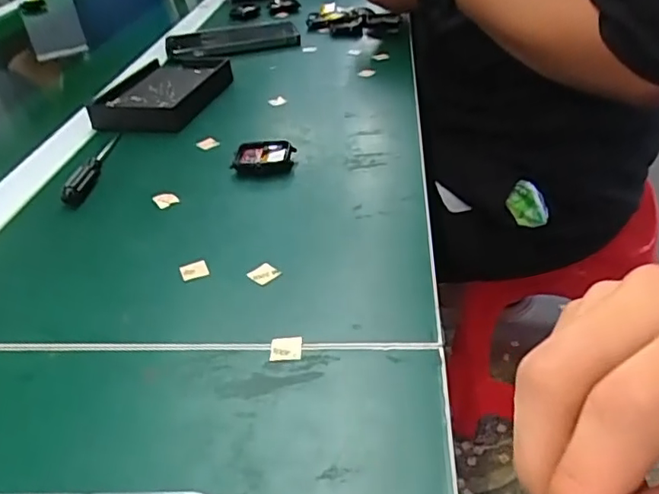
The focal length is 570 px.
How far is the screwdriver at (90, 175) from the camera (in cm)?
46.1
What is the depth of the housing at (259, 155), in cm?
44.9
